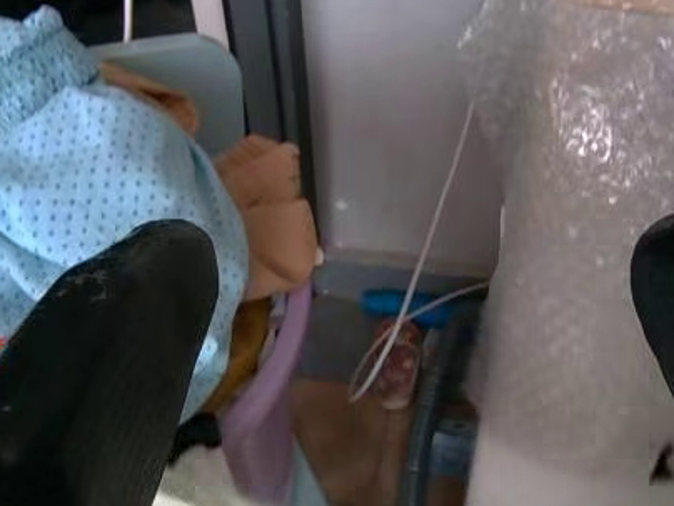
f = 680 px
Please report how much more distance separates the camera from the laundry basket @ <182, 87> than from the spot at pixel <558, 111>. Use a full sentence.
The extra depth of the laundry basket @ <182, 87> over the spot at pixel <558, 111> is 25.1 centimetres.
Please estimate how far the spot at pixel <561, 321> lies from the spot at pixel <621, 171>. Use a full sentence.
Measured in 3D, the distance from the spot at pixel <561, 321> to the spot at pixel <621, 171> is 9.9 centimetres.
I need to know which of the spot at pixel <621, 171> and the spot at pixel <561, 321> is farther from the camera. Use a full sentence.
Out of the spot at pixel <621, 171> and the spot at pixel <561, 321>, the one further from the camera is the spot at pixel <561, 321>.
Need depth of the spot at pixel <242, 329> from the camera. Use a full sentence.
In this image, the depth of the spot at pixel <242, 329> is roughly 40.8 centimetres.
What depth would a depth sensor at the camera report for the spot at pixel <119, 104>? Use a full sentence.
The camera sees the spot at pixel <119, 104> at a depth of 32.3 centimetres.
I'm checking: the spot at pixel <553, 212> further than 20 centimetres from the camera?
yes
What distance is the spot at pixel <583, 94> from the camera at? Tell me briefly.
The depth of the spot at pixel <583, 94> is 29.5 centimetres.
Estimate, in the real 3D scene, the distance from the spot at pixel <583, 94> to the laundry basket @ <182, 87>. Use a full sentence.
The distance from the spot at pixel <583, 94> to the laundry basket @ <182, 87> is 36.0 centimetres.
